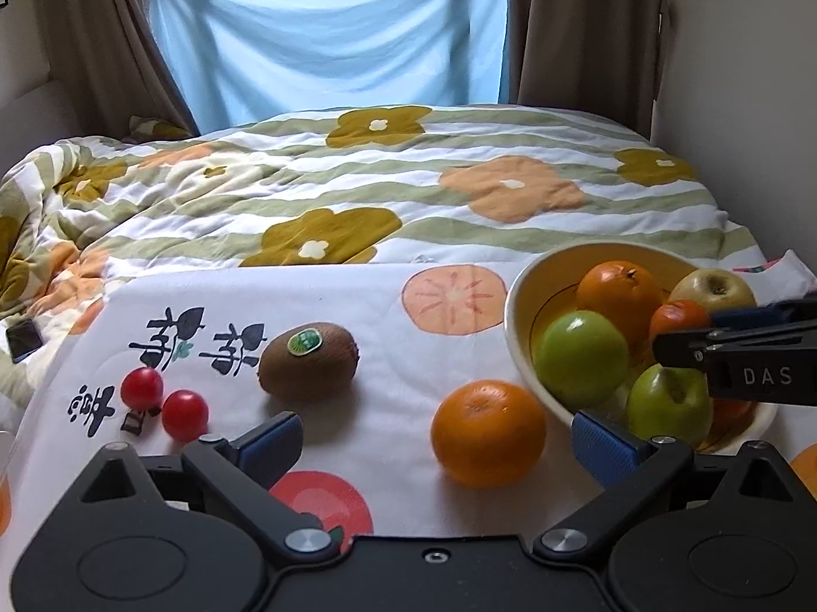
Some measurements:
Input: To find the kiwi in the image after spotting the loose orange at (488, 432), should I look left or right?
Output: Left.
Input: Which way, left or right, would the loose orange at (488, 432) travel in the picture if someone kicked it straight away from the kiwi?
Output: Right.
